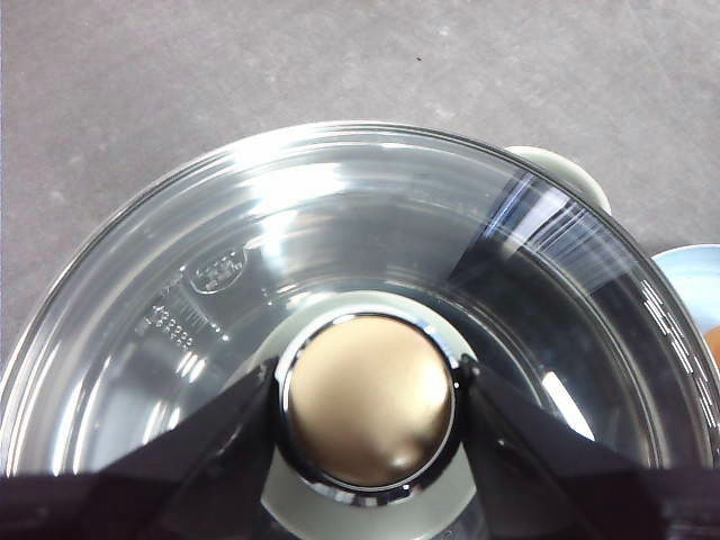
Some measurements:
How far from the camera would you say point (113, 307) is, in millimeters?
161mm, roughly.
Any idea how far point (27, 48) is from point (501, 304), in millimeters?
That's roughly 451mm.
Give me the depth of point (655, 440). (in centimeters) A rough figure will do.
That's 16cm.
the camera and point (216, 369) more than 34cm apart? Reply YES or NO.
NO
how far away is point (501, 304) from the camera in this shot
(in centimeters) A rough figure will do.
18cm from the camera.
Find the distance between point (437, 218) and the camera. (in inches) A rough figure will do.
Roughly 7in.
